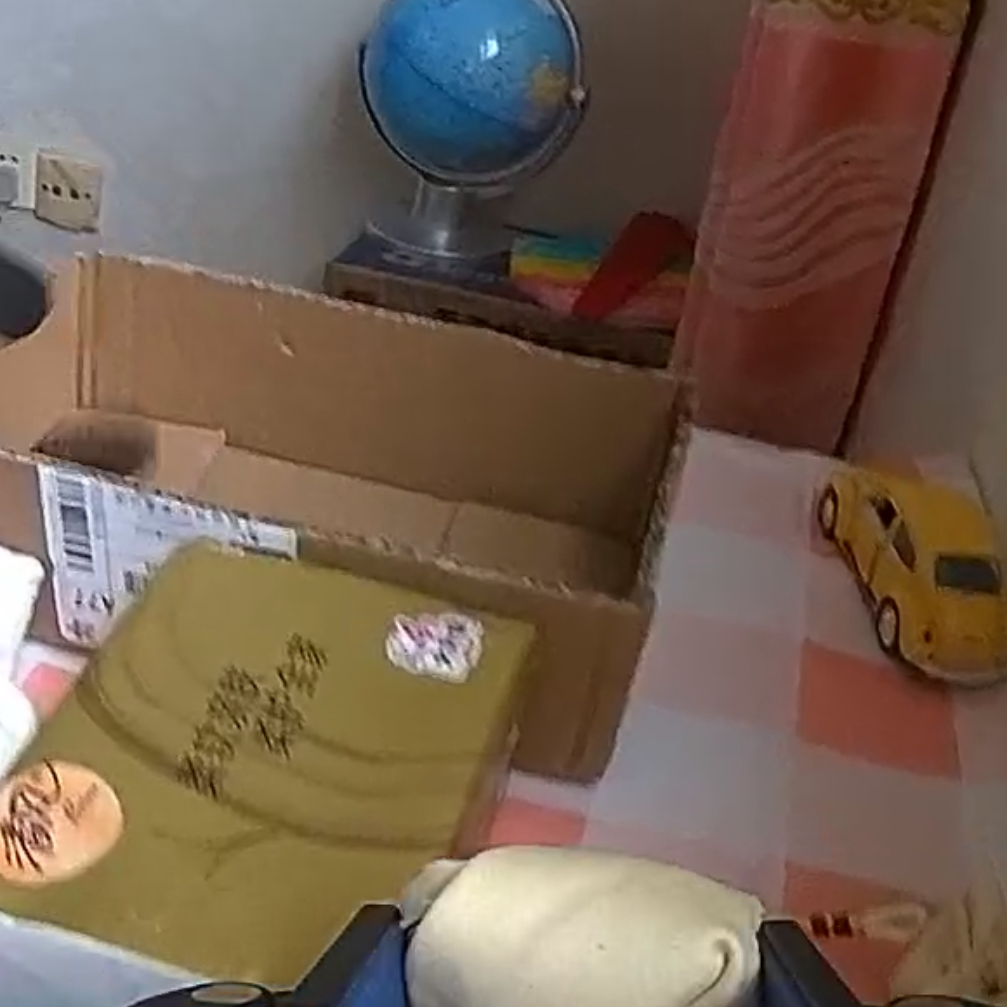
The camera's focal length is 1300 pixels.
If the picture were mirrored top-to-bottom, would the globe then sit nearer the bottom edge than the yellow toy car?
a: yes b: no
a: yes

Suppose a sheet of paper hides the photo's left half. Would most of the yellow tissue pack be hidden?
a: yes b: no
a: yes

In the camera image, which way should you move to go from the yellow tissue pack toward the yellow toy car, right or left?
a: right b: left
a: right

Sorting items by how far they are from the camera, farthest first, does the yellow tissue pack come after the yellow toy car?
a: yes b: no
a: yes

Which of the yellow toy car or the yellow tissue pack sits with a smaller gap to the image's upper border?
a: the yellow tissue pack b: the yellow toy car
b: the yellow toy car

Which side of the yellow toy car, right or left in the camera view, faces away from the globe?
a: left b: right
b: right

